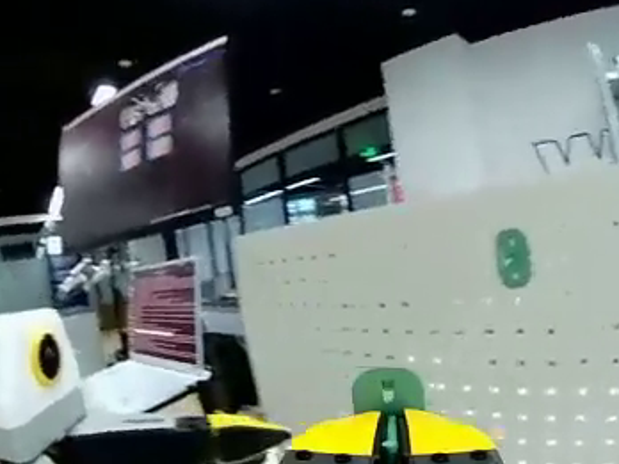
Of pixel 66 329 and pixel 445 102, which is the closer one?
pixel 445 102

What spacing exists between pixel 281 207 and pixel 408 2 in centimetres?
312.8

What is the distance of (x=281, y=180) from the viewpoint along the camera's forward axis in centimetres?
490.1

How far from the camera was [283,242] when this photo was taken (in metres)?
0.44

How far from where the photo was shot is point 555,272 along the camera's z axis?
0.23m

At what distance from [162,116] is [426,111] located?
97.02 inches

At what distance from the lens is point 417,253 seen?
31.1 cm

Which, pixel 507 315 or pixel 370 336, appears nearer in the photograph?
pixel 507 315

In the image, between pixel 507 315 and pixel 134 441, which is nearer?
pixel 134 441

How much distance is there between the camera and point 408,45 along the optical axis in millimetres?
2854

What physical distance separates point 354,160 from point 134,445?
158.78 inches

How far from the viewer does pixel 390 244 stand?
33.0 centimetres

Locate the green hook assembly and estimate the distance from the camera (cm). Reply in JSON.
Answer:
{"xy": [388, 393], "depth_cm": 12.0}

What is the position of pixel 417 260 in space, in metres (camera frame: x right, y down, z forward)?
(0.091, 0.024, 0.312)

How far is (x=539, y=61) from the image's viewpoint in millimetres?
2241

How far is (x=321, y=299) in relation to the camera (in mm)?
399

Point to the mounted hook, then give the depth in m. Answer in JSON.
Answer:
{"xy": [514, 258], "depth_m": 0.248}

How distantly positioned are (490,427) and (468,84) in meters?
2.83

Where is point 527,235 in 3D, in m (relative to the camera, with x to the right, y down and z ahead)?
(0.157, 0.002, 0.241)

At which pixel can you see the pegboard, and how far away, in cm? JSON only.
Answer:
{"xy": [594, 351], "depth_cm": 20.5}
